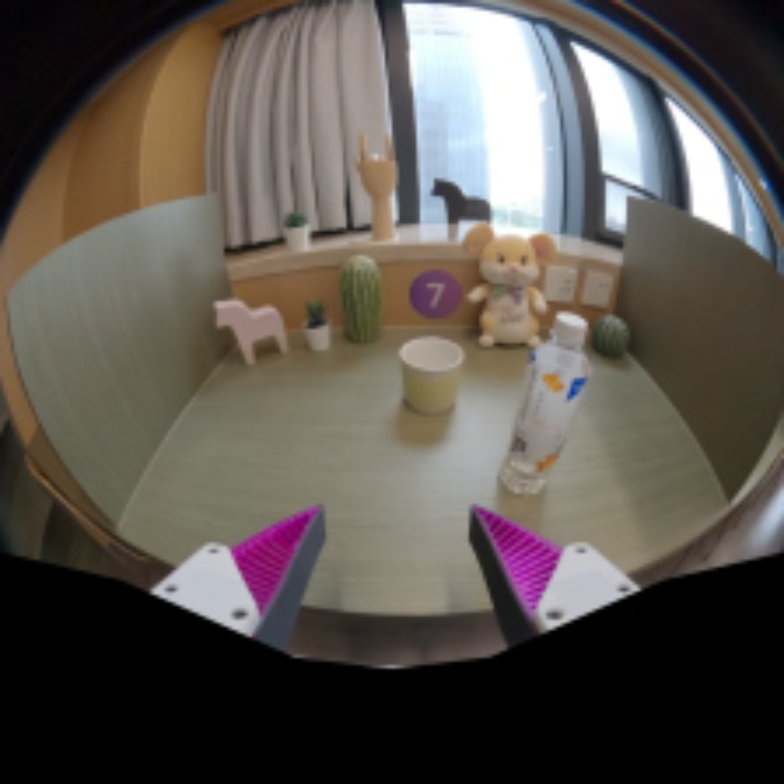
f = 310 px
Q: In the real world, how wide is the white cup in cm? Format: JSON
A: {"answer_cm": 7.8}
Q: I'm curious how long the white cup is. In cm, please. Format: JSON
A: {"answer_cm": 11.7}
Q: Along the viewing direction, how far away is the white cup in cm? Format: JSON
A: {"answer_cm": 43.5}
